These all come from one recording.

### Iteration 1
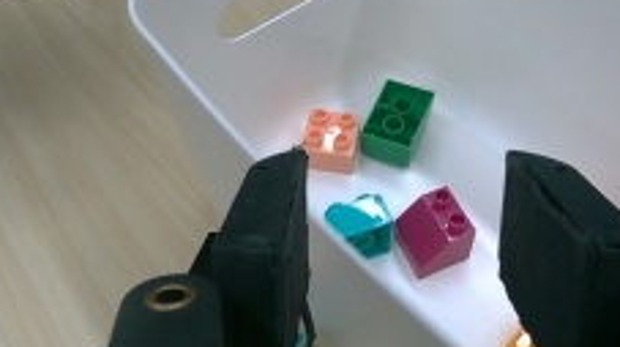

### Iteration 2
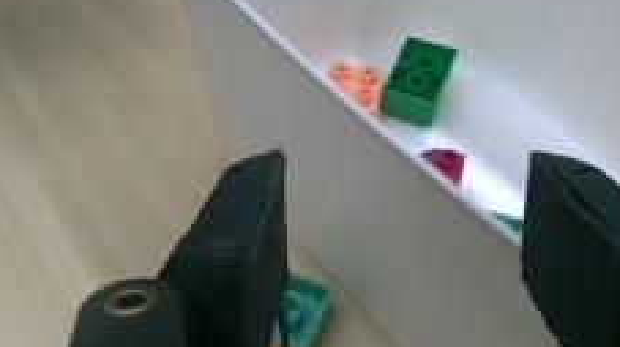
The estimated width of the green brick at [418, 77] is 1.2 in.
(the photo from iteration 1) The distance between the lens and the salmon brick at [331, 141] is 13.8 in.
